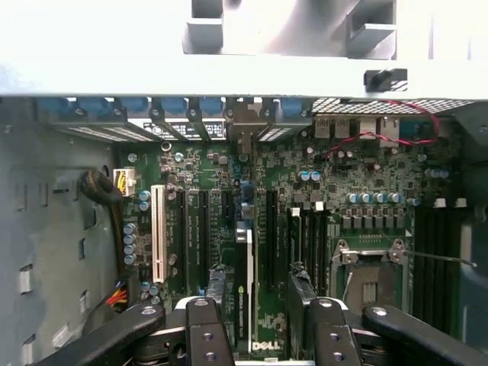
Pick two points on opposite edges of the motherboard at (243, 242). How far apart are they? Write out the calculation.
Actual size ≈ 27.1 cm
Endpoints: (125, 252), (414, 228)
Size in the image = √((414 - 125)² + (252 - 228)²) = 290 px
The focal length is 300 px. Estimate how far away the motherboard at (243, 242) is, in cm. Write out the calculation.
Distance = focal length · actual size / size in the image = 300 · 27.1 / 290 = 28.0 cm
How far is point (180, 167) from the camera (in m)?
0.27
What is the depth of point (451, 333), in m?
0.29
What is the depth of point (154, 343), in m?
0.09
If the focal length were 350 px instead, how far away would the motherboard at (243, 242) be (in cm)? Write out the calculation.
Distance = focal length · actual size / size in the image = 350 · 27.1 / 290 = 32.7 cm
